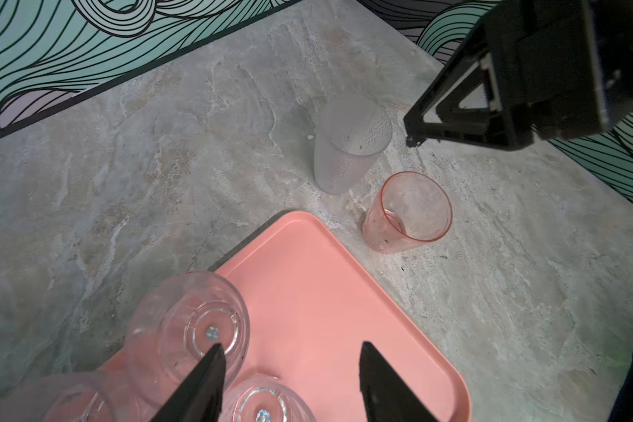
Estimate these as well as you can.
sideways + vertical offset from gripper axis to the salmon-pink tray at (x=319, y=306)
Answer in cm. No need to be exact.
It's 3 centimeters to the right and 12 centimeters down.

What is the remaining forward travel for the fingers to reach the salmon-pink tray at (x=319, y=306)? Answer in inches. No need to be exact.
5 inches in the pointing direction.

